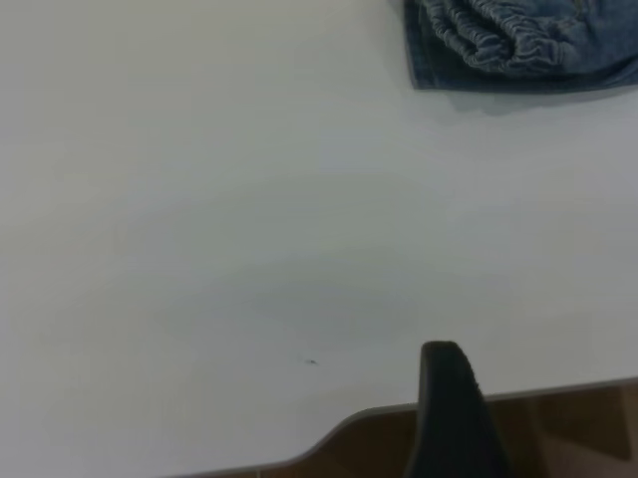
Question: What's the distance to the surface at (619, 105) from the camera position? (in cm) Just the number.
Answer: 49.4

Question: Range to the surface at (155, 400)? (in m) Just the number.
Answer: 0.384

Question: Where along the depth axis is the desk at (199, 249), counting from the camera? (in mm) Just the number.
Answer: 438

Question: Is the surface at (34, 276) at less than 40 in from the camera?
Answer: yep

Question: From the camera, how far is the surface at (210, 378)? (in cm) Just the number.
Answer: 39.0

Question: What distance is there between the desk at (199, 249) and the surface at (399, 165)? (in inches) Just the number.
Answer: 6.4

